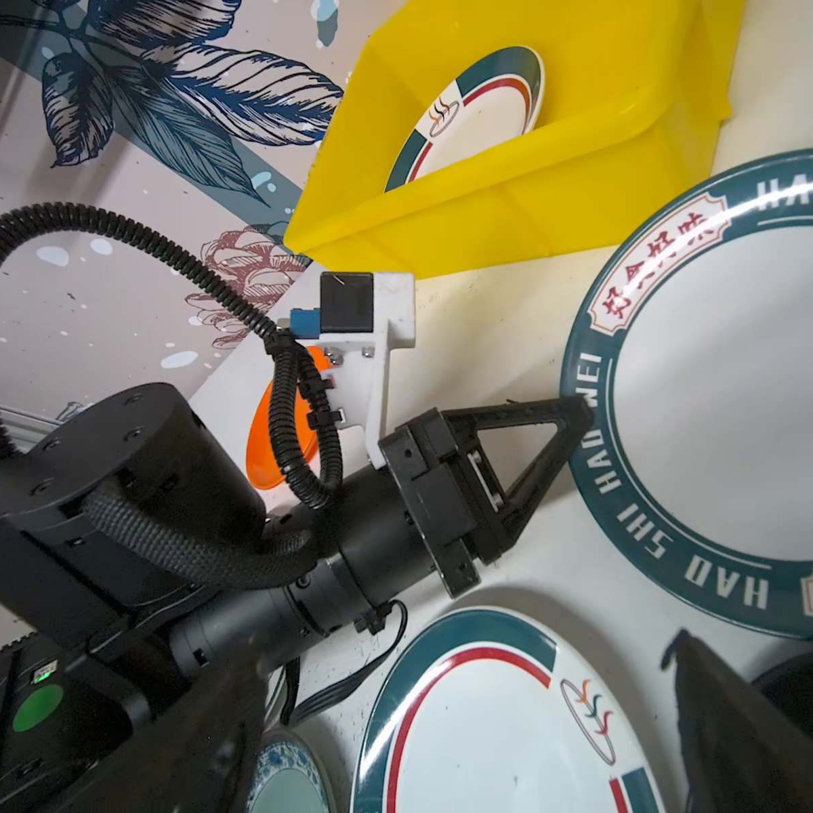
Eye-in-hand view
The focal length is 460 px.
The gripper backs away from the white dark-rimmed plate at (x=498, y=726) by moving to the left.
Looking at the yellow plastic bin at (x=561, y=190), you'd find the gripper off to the left in this shot.
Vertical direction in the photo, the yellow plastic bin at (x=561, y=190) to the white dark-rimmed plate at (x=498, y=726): down.
